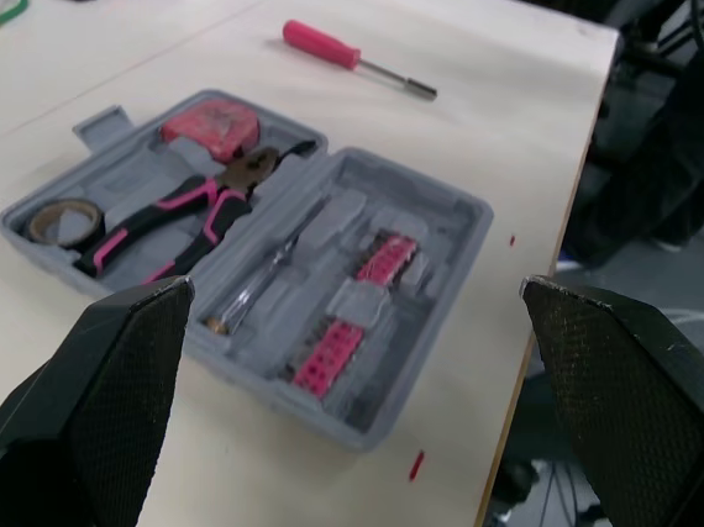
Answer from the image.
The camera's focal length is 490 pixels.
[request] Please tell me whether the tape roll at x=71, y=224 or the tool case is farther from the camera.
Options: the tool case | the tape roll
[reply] the tape roll
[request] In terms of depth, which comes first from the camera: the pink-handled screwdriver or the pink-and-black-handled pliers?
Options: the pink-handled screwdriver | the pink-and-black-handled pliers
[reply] the pink-and-black-handled pliers
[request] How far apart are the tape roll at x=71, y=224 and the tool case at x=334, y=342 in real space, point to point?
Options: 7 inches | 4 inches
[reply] 7 inches
